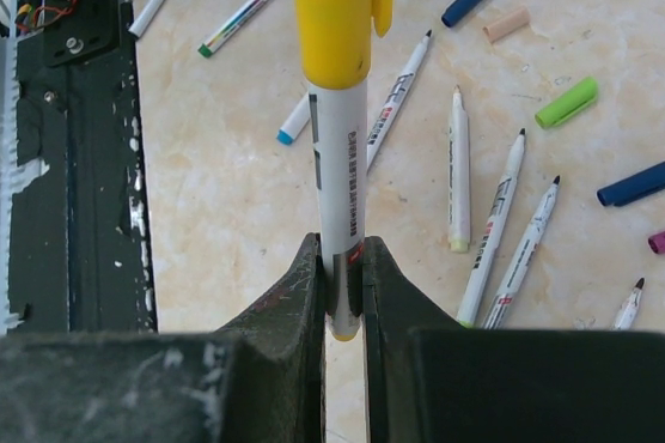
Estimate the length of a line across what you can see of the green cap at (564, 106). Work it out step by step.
Actual size ≈ 4.2 cm
Opposite edges: (540, 125), (595, 85)
Apparent size = √((595 − 540)² + (125 − 85)²) = 68 px
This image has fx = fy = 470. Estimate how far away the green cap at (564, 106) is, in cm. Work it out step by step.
Depth = focal length × actual size ÷ apparent size = 470 × 4.2 ÷ 68 = 29.0 cm
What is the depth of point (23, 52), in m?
0.429
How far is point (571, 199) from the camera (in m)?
0.284
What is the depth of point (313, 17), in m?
0.066
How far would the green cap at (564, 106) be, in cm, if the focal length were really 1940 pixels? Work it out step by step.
Depth = focal length × actual size ÷ apparent size = 1940 × 4.2 ÷ 68 = 119.8 cm
